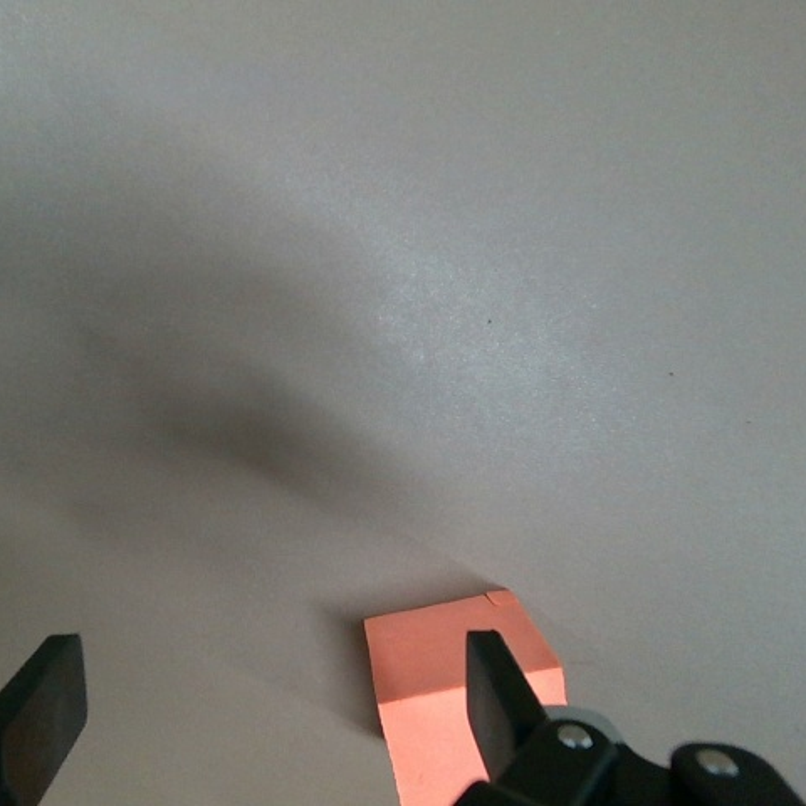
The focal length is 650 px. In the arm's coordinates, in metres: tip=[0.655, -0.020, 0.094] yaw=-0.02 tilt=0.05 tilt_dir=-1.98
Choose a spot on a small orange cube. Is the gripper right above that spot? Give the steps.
Small orange cube: pixel (450, 696)
Where the gripper would land: (294, 514)
Offset right in the image ≈ 0.053 m
Offset up in the image ≈ -0.043 m
Image right, in the arm's axes = (cos(yaw), sin(yaw)) = (cos(-0.02), sin(-0.02)) = (1.000, -0.020)
Image up, in the arm's axes = (-sin(yaw), cos(yaw)) = (0.020, 1.000)
Move = offset right · image right + offset up · image up = 0.053 · (1.000, -0.020) + (-0.043) · (0.020, 1.000) = (0.052, -0.044) m
Goal = tip + move = (0.655, -0.020) + (0.052, -0.044) = (0.707, -0.064) m
Distance to move = √(0.052² + (-0.044)²) = 0.068 m
Lined up (within 0.02 m)? 0.068 ≥ 0.02, so no
